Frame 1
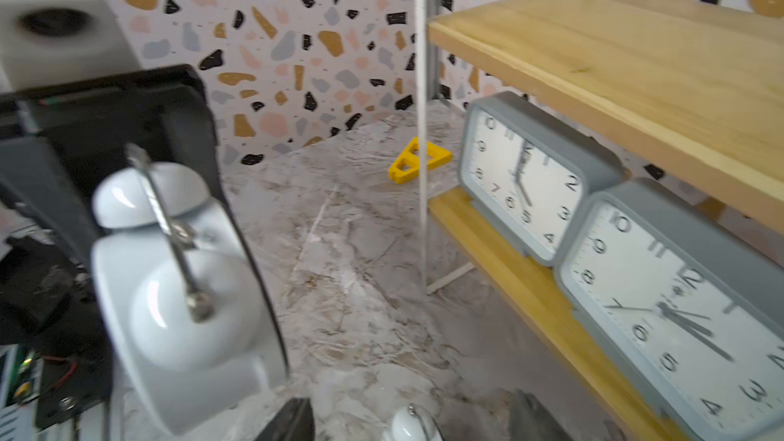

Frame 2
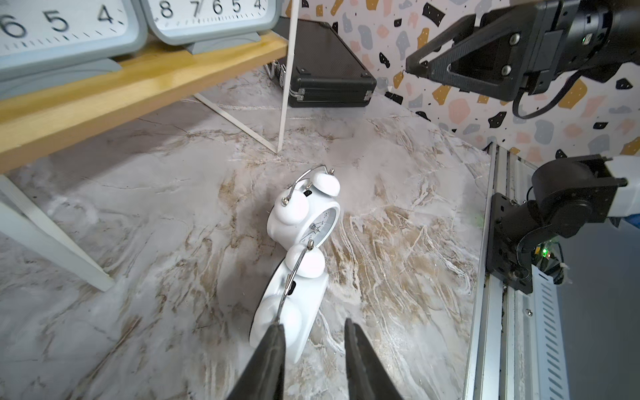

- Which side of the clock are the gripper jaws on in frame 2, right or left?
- Right
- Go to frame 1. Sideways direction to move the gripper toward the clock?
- Right
